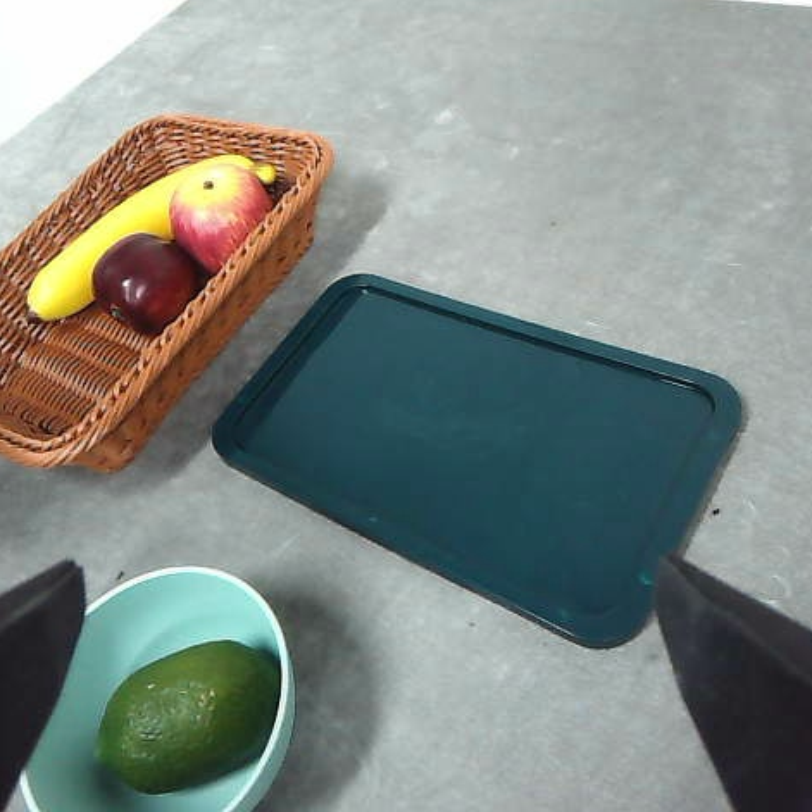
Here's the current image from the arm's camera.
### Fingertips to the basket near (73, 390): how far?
17.4 in

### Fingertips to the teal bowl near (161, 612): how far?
10.7 in

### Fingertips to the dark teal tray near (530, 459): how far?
11.8 in

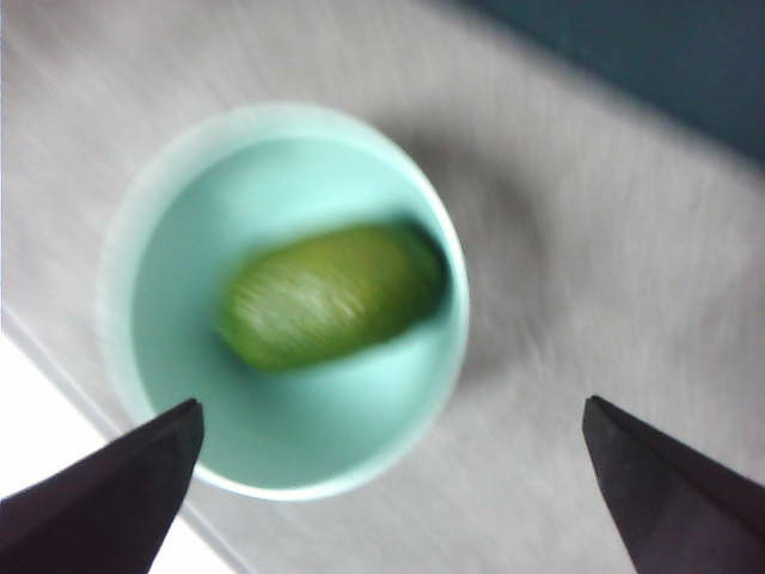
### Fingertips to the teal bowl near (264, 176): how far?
4.1 in

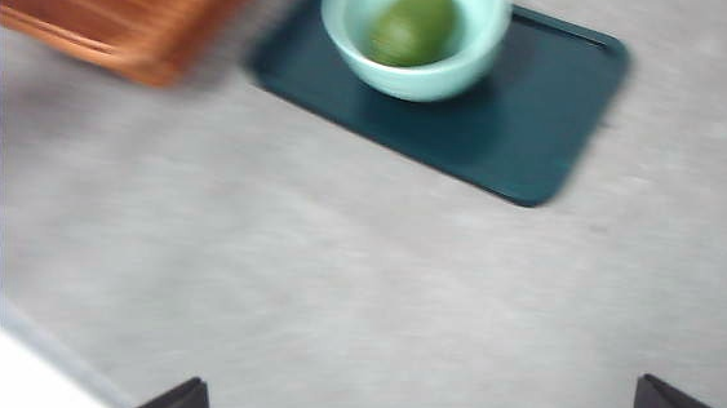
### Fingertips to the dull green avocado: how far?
12.8 in

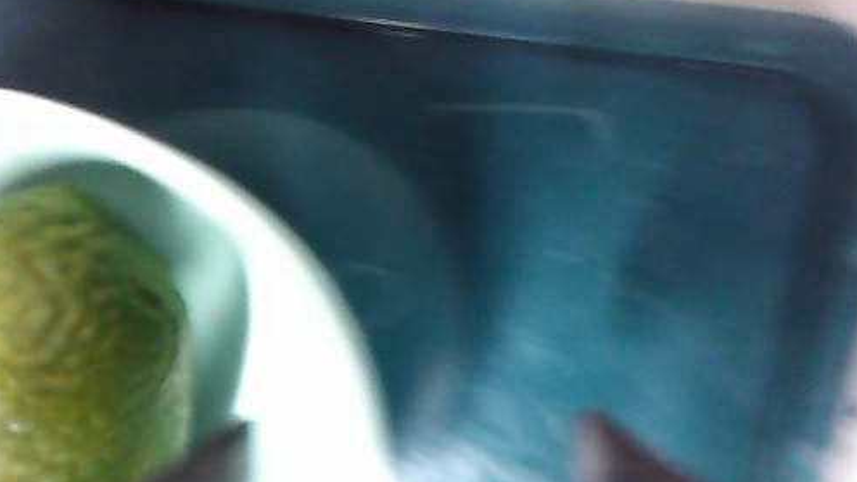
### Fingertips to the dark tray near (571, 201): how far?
2.1 in

